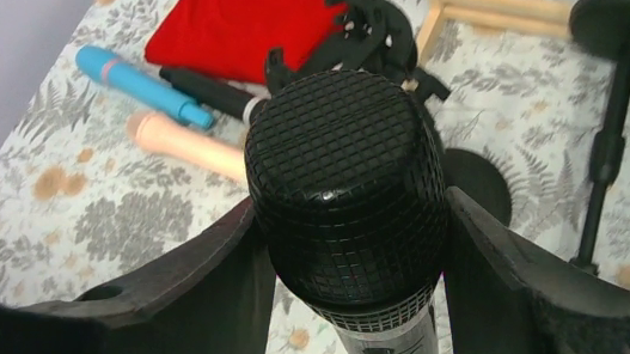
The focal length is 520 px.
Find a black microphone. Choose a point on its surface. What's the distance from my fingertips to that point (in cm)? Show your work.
Where the fingertips would meet: pixel (359, 200), depth ≈ 14.9 cm
Black microphone: pixel (341, 153), depth ≈ 10.3 cm
Forward = object depth - fingertip depth = 10.3 - 14.9 = -4.6 cm
Right of the fingertips ≈ -0.3 cm
Down from the fingertips ≈ -1.5 cm
Total distance = sqrt(forward^2 + right^2 + down^2) = sqrt((-4.6)^2 + (-0.3)^2 + (-1.5)^2) = 4.8 cm
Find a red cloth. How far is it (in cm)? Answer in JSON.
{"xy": [250, 10], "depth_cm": 63.8}
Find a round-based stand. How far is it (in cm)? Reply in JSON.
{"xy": [627, 19], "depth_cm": 42.7}
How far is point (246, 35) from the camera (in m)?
0.614
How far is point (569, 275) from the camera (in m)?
0.083
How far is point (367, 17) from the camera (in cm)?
34.0
